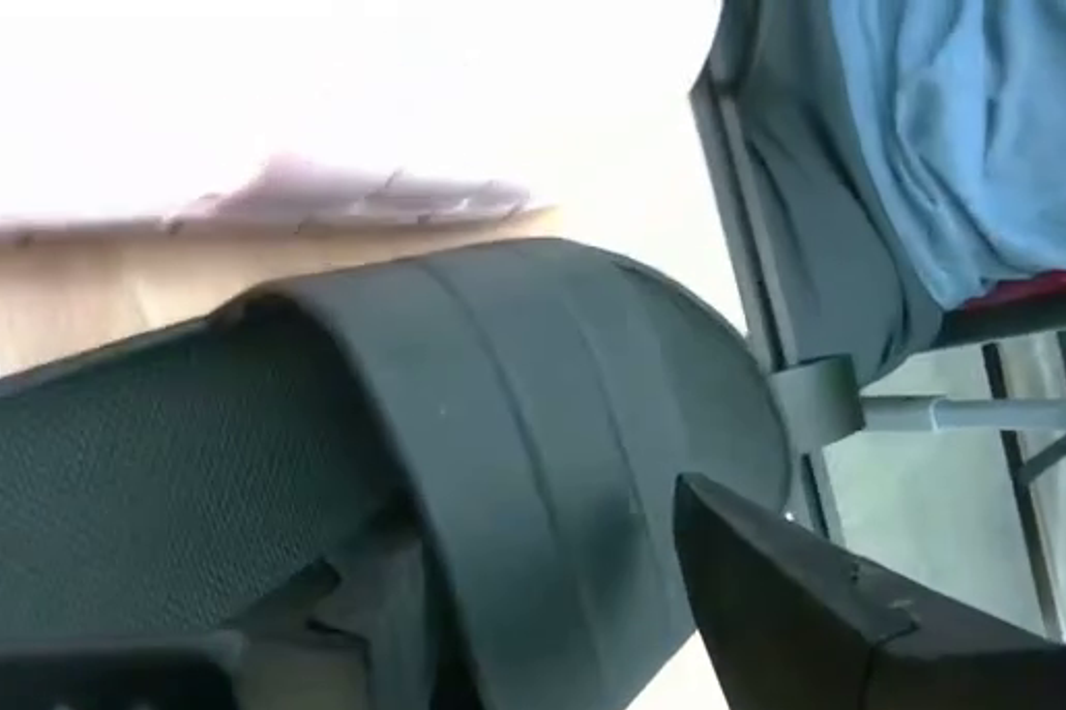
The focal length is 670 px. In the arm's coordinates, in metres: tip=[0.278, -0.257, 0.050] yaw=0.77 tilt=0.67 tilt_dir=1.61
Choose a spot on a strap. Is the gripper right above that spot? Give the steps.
Strap: pixel (454, 415)
Going straight down, the gripper lands at: (564, 496)
Error right in the picture ~ -0.026 m
Error up in the picture ~ 0.011 m
Picture right, in the arm's axes = (cos(yaw), sin(yaw)) = (cos(0.77), sin(0.77)) = (0.718, 0.696)
Picture up, in the arm's axes = (-sin(yaw), cos(yaw)) = (-0.696, 0.718)
Move = error right * picture right + error up * picture up = -0.026 * (0.718, 0.696) + 0.011 * (-0.696, 0.718) = (-0.026, -0.010) m
Goal = tip + move = (0.278, -0.257) + (-0.026, -0.010) = (0.252, -0.267) m
Distance to move = sqrt((-0.026)**2 + (-0.010)**2) = 0.028 m
Lined up (within 0.02 m)? 0.028 >= 0.02, so no
